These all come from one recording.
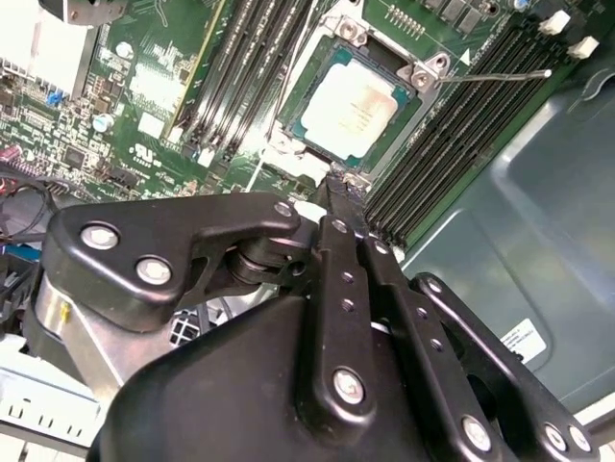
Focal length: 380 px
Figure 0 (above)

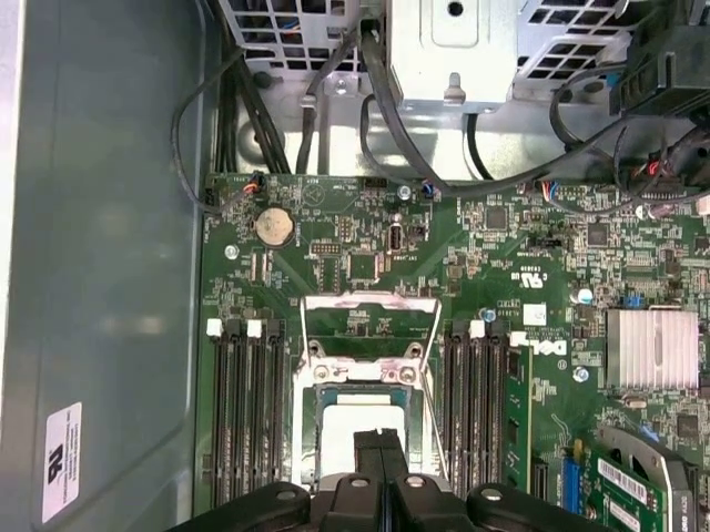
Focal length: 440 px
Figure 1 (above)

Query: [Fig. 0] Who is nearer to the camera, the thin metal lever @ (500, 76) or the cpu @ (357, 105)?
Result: thin metal lever
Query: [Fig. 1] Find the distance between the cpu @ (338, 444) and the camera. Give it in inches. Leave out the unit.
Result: 9.0
